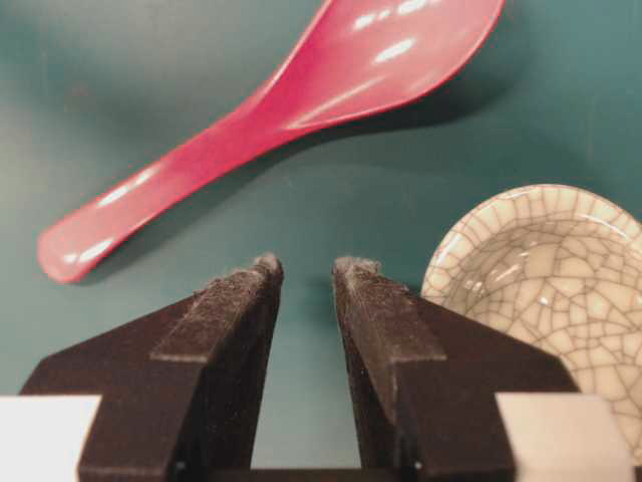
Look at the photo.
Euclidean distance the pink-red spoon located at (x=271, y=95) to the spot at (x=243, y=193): 1.2 inches
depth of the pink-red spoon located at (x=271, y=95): 7.0 inches
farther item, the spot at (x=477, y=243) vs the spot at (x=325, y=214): The spot at (x=325, y=214)
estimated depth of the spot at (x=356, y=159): 7.4 inches
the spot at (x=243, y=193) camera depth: 7.5 inches
